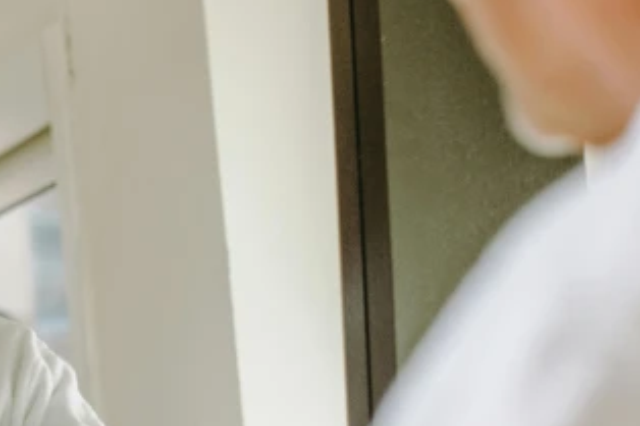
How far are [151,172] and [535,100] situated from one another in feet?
1.56

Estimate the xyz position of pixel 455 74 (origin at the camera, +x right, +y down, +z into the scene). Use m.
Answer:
(0.08, -0.08, 0.99)

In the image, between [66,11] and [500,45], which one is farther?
[66,11]

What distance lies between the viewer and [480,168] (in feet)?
3.23

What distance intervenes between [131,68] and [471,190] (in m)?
0.22

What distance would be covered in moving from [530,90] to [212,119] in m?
0.48

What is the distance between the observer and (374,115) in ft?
3.18

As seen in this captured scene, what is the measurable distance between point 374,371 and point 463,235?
98 millimetres

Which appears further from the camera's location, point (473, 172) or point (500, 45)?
point (473, 172)

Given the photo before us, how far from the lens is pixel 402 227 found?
0.96 metres

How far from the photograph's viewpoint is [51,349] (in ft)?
2.83

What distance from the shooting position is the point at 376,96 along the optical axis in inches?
38.1

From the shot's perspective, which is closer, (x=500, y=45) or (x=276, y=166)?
(x=500, y=45)

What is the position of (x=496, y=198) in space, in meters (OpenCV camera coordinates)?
(0.10, -0.01, 0.98)

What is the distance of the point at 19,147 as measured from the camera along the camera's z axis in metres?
0.88

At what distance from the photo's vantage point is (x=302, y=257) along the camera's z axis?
952mm

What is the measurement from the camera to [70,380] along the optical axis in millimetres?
871

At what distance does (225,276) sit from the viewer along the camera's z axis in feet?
3.05

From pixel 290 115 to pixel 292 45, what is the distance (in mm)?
42

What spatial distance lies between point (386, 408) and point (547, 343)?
640 mm

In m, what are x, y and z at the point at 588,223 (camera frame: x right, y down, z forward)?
(0.05, 0.00, 0.34)
